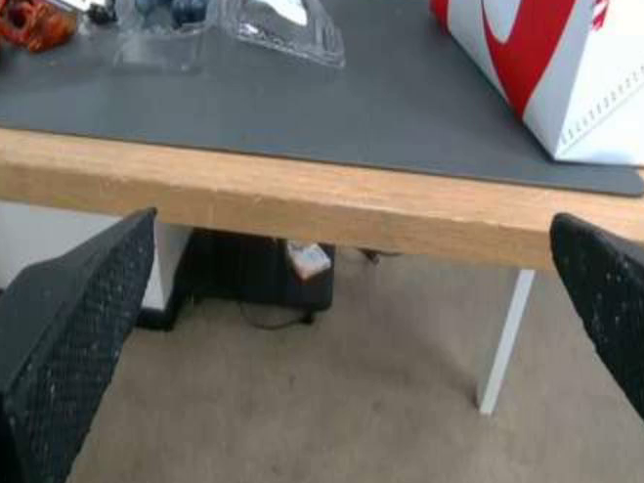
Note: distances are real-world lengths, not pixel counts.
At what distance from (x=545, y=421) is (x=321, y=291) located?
60.0cm

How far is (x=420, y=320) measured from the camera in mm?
1353

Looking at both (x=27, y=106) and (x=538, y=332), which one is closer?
(x=27, y=106)

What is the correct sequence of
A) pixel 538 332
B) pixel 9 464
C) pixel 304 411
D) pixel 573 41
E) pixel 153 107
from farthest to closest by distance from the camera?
pixel 538 332 > pixel 304 411 > pixel 153 107 > pixel 573 41 > pixel 9 464

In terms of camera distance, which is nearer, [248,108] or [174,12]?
[248,108]

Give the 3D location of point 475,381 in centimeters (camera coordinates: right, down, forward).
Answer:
(38.8, 26.6, 122.4)

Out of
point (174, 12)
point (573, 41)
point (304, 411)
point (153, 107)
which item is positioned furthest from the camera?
point (304, 411)

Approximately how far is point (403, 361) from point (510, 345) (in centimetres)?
28.4

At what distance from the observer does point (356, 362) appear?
1.236m

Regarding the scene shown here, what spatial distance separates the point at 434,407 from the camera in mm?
1166

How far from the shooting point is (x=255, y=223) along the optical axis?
0.265 m

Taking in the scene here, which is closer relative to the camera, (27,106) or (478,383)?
(27,106)

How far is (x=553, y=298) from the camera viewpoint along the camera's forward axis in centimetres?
145.5

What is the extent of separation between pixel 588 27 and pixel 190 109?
25.2cm

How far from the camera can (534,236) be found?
0.249m

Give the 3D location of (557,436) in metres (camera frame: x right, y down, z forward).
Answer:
(0.553, 0.343, 1.142)

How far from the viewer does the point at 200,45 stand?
42.2cm

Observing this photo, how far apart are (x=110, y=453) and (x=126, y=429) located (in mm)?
50

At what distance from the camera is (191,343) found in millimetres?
1231

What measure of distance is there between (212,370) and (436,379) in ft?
1.845

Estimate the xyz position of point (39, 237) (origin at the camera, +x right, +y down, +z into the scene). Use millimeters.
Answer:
(-704, -8, 1157)

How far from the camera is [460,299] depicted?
1421 millimetres

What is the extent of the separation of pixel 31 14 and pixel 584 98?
437 millimetres
